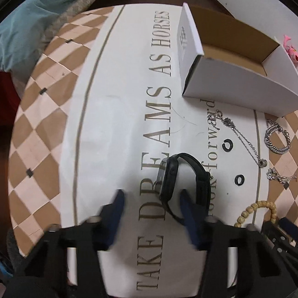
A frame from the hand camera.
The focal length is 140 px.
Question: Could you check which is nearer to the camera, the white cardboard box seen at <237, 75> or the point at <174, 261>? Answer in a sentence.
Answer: Weighing the white cardboard box seen at <237, 75> against the point at <174, 261> for camera distance, the nearer is the white cardboard box seen at <237, 75>.

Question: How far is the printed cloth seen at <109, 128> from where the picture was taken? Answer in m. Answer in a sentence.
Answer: In camera coordinates, the printed cloth seen at <109, 128> has a depth of 0.150 meters.

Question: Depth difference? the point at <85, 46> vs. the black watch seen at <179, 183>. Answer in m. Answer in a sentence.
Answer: The point at <85, 46> is more remote from the camera than the black watch seen at <179, 183> by 0.031 meters.

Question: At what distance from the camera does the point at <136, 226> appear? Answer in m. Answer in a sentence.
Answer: Looking through the camera, the point at <136, 226> is about 0.133 meters away.

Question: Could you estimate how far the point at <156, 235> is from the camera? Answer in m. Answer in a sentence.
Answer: Along the camera's viewing axis, the point at <156, 235> is 0.132 meters out.

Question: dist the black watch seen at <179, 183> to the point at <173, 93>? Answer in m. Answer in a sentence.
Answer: The straight-line distance between the black watch seen at <179, 183> and the point at <173, 93> is 0.104 meters.

